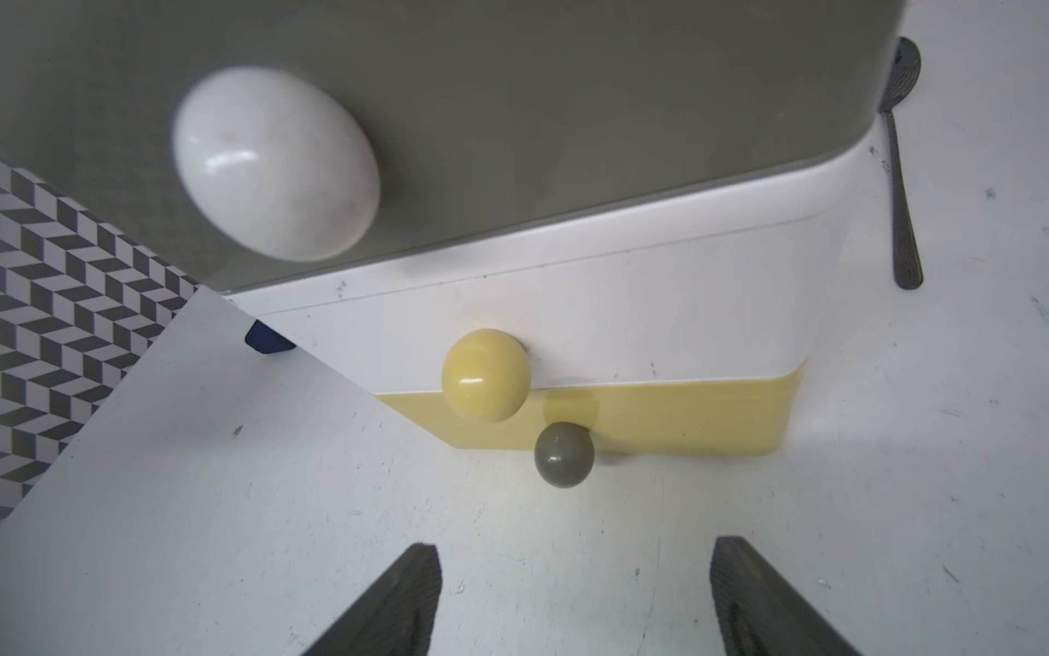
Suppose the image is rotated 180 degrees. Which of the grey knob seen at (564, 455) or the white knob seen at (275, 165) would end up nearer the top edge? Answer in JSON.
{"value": "the grey knob"}
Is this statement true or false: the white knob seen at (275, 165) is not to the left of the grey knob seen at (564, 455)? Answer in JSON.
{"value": "false"}
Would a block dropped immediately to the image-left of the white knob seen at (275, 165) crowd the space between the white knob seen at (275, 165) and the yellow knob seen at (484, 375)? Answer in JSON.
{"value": "no"}
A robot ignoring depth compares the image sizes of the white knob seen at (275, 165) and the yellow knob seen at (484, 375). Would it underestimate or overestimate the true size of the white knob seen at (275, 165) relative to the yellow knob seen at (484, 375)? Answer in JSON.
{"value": "overestimate"}
